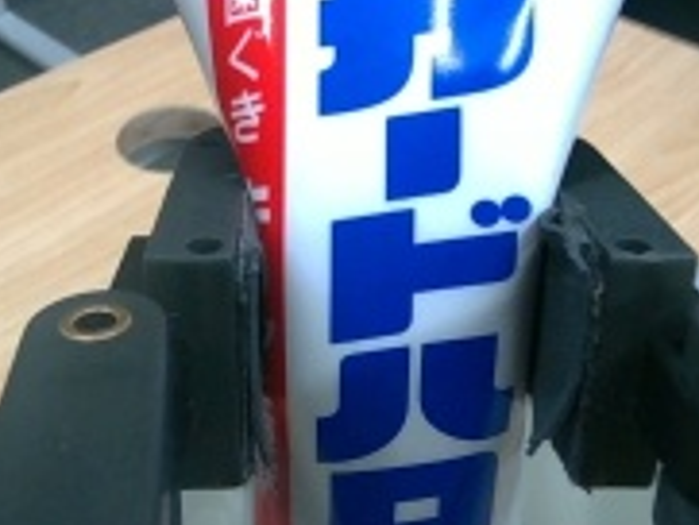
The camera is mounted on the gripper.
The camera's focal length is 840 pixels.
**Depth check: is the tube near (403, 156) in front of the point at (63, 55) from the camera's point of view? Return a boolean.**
True

